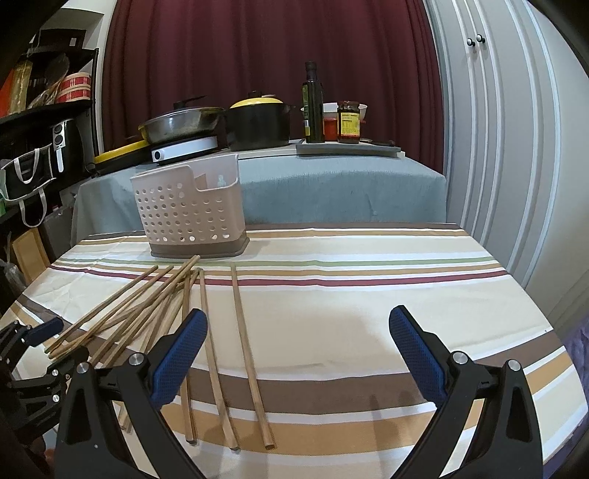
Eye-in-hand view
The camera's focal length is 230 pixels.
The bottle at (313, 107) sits 0.56 m from the camera.
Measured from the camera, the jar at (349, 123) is 0.55 m away.
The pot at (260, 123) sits 0.60 m from the camera.
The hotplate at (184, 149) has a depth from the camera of 0.61 m.
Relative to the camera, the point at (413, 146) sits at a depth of 0.75 m.
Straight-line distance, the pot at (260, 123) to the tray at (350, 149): 0.28 m.
